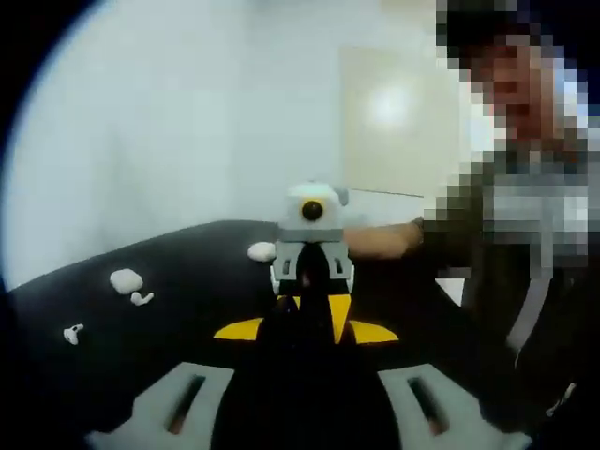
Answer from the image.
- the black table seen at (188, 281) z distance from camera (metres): 0.236
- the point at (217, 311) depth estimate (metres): 0.181
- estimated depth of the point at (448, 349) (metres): 0.119
